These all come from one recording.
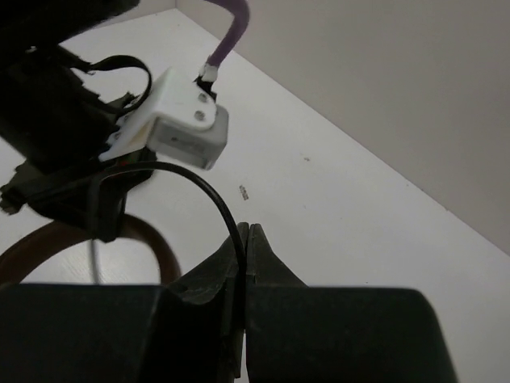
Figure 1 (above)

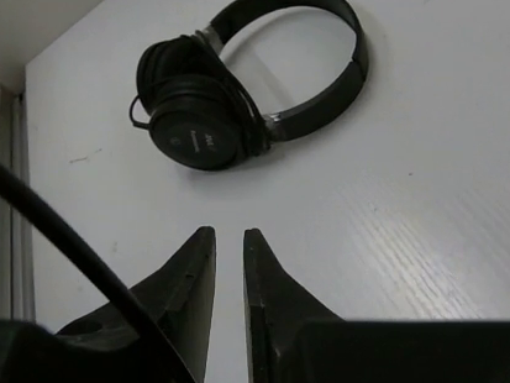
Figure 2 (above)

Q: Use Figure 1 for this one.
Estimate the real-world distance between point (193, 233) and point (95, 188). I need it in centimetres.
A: I get 29.4cm.
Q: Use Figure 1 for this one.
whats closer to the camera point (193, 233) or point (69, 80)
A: Point (69, 80) is in front.
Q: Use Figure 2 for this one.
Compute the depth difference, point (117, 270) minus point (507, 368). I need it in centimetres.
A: It's 32.2cm farther away.
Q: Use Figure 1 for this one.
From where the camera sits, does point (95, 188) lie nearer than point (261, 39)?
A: yes
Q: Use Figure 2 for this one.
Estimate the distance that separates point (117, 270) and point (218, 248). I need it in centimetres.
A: Looks like 8.8cm.
